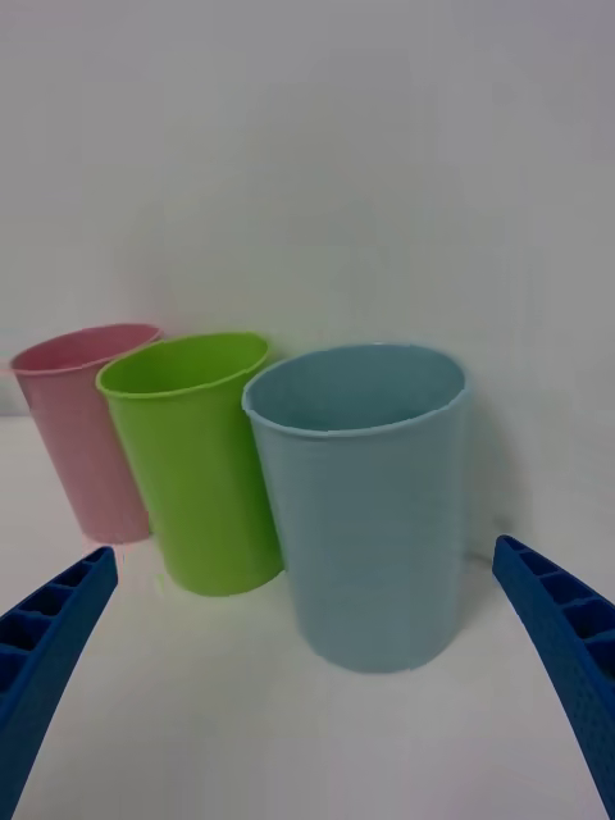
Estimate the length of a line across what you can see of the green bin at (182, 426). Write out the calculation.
True size ≈ 26.2 cm
Opposite edges: (180, 337), (196, 591)
Size in the image = √((196 - 180)² + (591 - 337)²) = 255 px
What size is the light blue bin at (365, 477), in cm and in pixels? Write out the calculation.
True size ≈ 26.4 cm
Opposite edges: (356, 346), (356, 669)
Size in the image = 669 - 346 = 323 px
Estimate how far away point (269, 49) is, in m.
0.400
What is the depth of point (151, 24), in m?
0.451
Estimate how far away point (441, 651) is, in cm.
40.4
